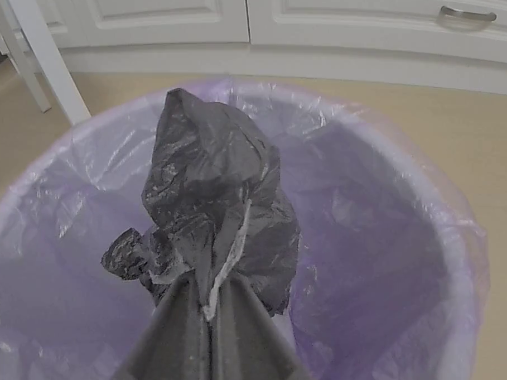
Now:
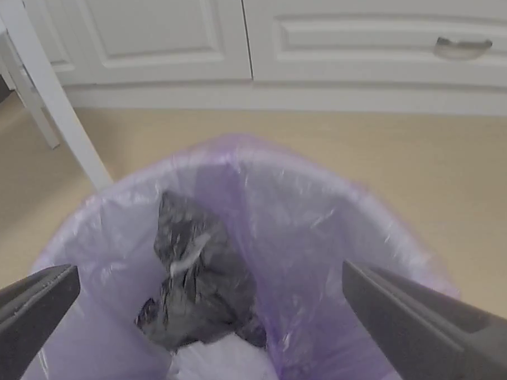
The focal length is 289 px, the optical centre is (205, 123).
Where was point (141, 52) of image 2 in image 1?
[137, 13]
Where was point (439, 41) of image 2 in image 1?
[442, 10]
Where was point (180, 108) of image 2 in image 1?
[175, 72]
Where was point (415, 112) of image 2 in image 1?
[414, 84]
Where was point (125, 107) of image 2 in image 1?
[119, 72]
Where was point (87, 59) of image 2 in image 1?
[81, 21]
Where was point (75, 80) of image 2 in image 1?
[69, 42]
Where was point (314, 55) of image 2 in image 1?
[313, 19]
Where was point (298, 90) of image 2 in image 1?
[296, 55]
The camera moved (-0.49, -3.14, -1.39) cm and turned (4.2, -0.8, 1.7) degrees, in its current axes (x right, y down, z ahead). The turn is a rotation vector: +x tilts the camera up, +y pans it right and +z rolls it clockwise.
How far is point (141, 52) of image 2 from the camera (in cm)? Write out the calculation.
Same point in image 1: (137, 13)
Lens distortion: too large to triangulate
Estimated depth ≈ 61.9 cm
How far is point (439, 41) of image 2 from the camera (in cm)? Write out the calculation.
Same point in image 1: (442, 10)
Lens distortion: too large to triangulate
Estimated depth ≈ 41.0 cm
